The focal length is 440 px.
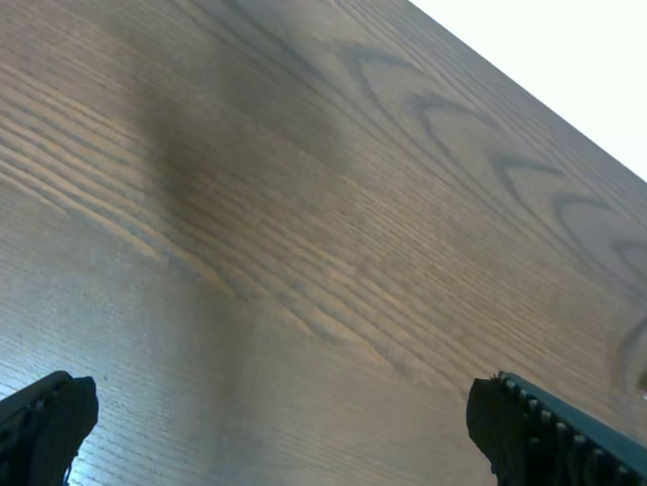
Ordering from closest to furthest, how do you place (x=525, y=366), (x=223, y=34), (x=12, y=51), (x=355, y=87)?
(x=12, y=51)
(x=223, y=34)
(x=355, y=87)
(x=525, y=366)

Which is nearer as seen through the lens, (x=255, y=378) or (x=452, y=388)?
(x=255, y=378)

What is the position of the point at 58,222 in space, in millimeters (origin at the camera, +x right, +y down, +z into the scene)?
(-191, -15, 299)

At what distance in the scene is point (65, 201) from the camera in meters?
0.302

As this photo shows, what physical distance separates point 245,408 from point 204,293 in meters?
0.096

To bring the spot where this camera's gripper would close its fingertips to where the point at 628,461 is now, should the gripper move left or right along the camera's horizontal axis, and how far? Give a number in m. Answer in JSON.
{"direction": "right", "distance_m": 0.052}

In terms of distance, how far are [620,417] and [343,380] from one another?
35.5 centimetres

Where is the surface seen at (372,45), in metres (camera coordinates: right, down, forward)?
(0.047, -0.194, 0.434)

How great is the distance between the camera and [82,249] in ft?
0.997

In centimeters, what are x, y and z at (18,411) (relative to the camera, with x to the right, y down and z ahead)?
(-5.3, 2.9, 7.1)

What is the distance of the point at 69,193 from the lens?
0.997 feet

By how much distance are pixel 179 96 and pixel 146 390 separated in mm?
231

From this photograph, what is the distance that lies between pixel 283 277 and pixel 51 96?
0.738 feet

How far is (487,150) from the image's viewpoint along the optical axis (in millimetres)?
480

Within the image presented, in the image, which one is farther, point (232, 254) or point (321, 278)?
point (321, 278)

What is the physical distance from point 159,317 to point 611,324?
19.68 inches

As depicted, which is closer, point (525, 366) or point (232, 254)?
point (232, 254)

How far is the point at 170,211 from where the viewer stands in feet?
1.094

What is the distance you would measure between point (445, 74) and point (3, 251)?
1.423ft

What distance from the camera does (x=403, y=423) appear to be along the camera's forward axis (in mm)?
400

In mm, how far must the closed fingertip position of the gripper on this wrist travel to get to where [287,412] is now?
281

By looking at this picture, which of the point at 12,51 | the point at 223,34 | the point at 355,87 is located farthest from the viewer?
the point at 355,87

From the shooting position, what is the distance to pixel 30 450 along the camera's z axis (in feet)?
0.247

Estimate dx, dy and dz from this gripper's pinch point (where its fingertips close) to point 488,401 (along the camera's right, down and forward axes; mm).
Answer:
(47, 3, 10)

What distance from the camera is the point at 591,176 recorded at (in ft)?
1.789

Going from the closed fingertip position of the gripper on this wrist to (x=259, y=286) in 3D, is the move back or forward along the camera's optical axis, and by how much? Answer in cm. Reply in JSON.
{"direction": "forward", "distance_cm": 26.2}

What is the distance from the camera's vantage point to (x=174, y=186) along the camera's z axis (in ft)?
1.106
